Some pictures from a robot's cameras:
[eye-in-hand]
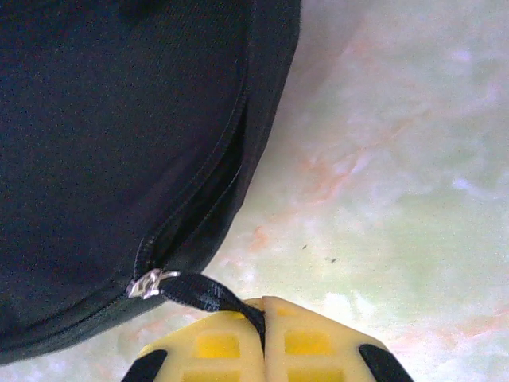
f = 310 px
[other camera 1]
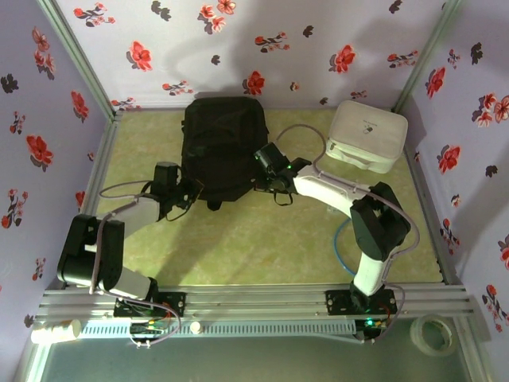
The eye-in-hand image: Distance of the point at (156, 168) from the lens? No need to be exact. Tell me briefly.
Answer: The point at (156, 168) sits about 19 centimeters away.
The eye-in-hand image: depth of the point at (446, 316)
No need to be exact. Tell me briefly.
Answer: Roughly 15 centimeters from the viewpoint.
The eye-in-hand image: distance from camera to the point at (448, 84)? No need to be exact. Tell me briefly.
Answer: 15 centimeters or so.
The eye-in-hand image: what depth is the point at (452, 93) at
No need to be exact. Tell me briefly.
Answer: It's about 15 centimeters away.
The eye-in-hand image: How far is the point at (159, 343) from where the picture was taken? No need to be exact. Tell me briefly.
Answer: The camera is 7 centimeters from the point at (159, 343).
